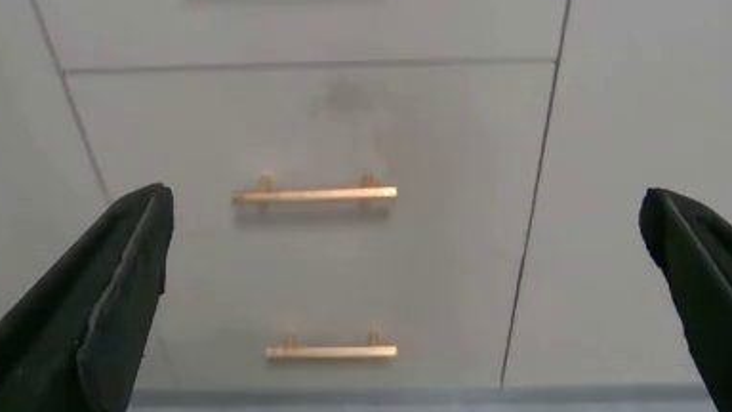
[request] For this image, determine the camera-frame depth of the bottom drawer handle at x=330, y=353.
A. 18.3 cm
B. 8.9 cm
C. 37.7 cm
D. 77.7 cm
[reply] D. 77.7 cm
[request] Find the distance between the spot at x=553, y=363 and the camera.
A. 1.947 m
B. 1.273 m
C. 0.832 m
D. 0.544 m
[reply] C. 0.832 m
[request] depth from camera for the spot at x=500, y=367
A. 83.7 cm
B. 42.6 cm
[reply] A. 83.7 cm
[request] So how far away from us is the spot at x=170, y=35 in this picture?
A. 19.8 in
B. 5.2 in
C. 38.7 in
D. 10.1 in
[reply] A. 19.8 in
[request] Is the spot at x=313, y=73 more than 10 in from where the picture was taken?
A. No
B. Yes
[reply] B. Yes
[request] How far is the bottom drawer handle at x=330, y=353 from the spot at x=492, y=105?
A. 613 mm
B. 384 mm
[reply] B. 384 mm
